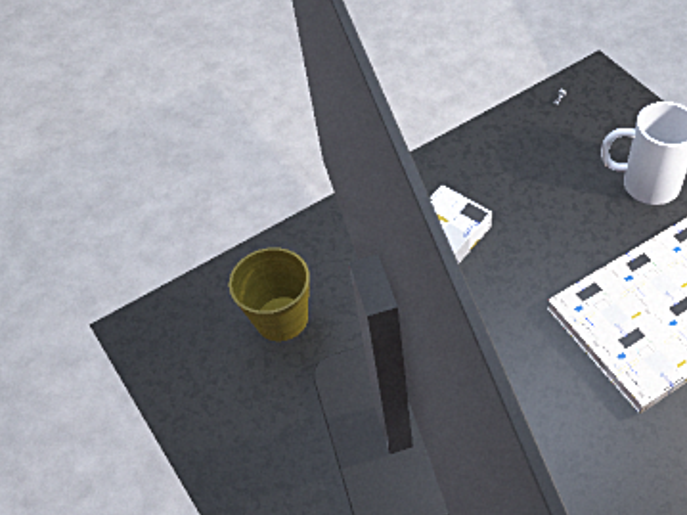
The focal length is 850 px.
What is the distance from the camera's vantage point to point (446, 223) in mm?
1025

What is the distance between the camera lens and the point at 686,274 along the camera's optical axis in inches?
37.61

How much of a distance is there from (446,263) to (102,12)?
2.54 meters

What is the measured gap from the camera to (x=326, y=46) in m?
0.66

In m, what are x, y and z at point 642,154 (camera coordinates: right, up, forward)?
(0.361, 0.126, 0.995)

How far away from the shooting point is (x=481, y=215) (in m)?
1.03

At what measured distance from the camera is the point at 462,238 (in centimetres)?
100.9

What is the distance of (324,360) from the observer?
954 mm

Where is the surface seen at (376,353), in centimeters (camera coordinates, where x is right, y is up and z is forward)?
(2.8, -8.0, 71.0)

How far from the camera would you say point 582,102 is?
3.820ft

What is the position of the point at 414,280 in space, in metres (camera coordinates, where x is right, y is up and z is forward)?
(0.046, -0.015, 0.547)

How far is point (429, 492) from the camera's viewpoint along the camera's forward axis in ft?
2.78

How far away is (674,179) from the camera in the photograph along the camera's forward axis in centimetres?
100.8
